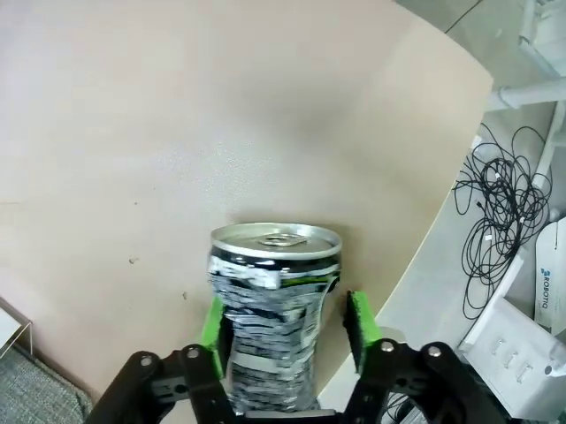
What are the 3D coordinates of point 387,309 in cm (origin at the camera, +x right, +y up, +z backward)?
(38.8, -33.4, -110.3)

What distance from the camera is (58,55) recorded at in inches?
5.23

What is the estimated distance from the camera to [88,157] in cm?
14.6

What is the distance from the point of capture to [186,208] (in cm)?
15.1

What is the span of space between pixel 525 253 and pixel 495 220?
244mm

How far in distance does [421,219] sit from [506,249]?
1238mm

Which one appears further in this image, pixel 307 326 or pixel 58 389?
pixel 58 389

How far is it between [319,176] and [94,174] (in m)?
0.117

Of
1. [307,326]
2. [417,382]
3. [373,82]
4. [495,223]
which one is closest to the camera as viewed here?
[417,382]

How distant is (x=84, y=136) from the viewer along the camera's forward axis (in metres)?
0.143

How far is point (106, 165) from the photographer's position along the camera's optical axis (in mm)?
147

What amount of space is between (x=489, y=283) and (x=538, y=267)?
0.869ft

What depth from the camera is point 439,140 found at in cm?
14.4

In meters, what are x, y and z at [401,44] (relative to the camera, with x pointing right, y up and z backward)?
(0.059, 0.086, -0.134)

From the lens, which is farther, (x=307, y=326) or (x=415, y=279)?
(x=415, y=279)

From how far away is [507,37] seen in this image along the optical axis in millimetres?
888

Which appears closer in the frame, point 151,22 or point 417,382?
point 417,382

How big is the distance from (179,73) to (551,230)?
1.438 m

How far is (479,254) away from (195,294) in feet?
4.002

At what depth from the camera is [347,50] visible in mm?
135

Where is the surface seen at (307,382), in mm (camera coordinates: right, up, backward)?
(11, -71, -125)

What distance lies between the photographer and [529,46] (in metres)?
0.881

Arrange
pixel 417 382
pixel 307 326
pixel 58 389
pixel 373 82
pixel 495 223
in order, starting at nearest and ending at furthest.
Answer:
pixel 417 382 → pixel 307 326 → pixel 373 82 → pixel 58 389 → pixel 495 223
